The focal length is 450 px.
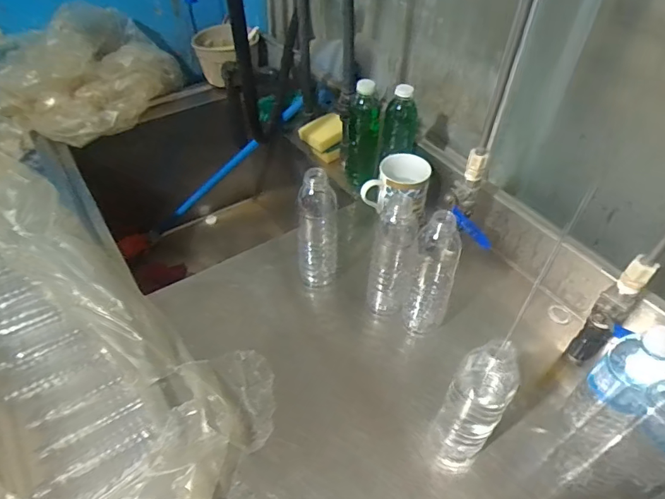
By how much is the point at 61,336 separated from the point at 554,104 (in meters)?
0.929

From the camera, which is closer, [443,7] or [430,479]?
[430,479]

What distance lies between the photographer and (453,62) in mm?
891

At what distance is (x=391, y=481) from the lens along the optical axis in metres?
0.552

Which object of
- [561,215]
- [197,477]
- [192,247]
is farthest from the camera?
[192,247]

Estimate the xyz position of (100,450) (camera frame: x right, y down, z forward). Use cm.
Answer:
(-40.4, 35.1, 79.2)

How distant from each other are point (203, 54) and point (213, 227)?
0.472 meters

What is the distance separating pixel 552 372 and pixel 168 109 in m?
1.085

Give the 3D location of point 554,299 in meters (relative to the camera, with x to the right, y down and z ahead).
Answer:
(0.348, 0.078, 0.714)

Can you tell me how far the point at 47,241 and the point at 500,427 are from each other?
0.711 meters

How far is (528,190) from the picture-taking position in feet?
2.633

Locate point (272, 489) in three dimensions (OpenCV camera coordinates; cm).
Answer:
(-7.0, 27.9, 52.9)

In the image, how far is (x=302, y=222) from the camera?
0.664 metres

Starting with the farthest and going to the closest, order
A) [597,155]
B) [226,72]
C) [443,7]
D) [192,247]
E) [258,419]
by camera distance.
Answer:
[192,247] > [226,72] > [443,7] > [597,155] > [258,419]

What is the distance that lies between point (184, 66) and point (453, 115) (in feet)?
2.499

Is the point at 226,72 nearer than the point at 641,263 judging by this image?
No

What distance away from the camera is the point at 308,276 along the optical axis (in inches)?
29.13

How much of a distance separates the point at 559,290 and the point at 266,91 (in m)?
0.768

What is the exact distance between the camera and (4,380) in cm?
80.0

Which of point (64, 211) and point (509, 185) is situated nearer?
point (64, 211)

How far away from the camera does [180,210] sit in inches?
47.76

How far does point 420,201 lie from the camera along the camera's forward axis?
811mm

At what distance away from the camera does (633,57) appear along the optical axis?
75.2cm
